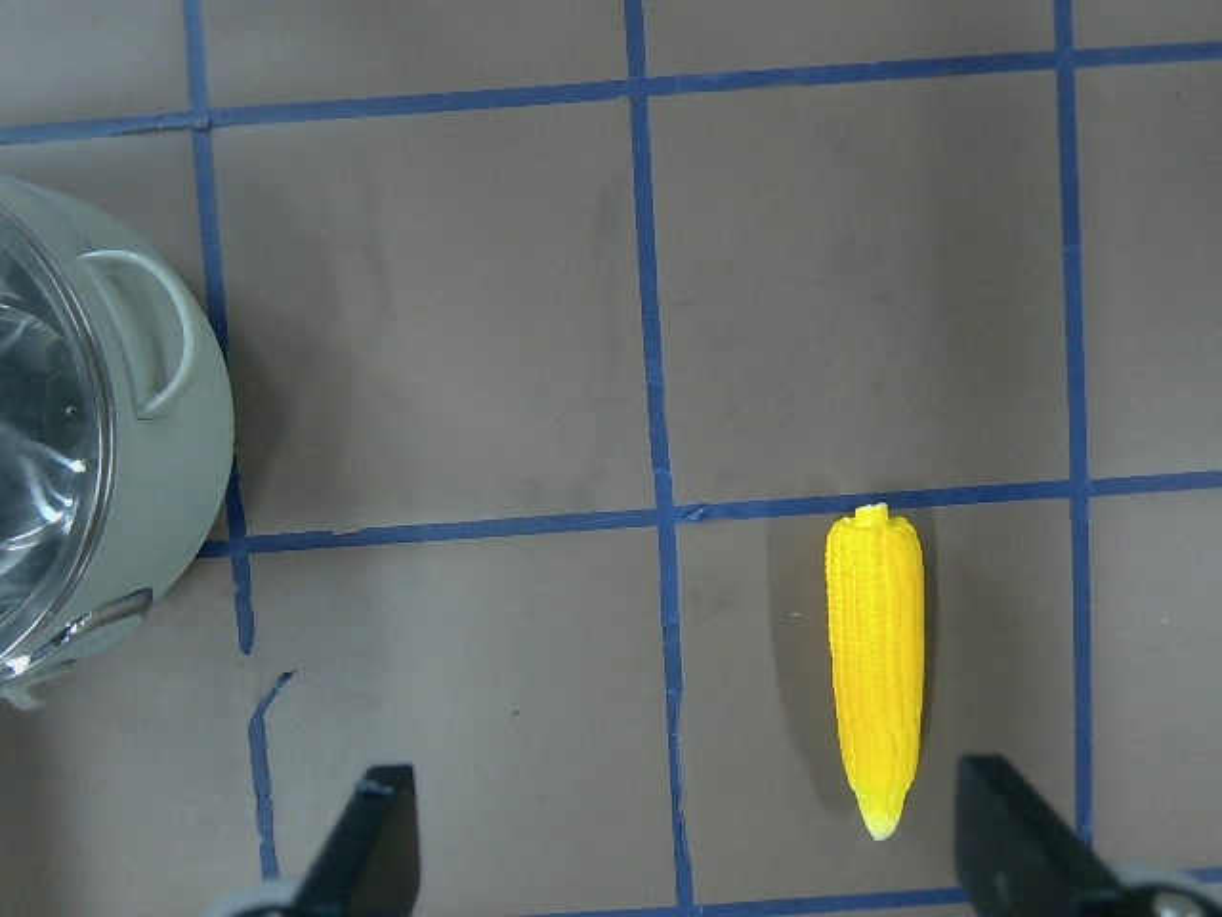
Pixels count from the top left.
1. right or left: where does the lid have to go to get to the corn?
right
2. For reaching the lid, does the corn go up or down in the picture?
up
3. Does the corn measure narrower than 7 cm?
yes
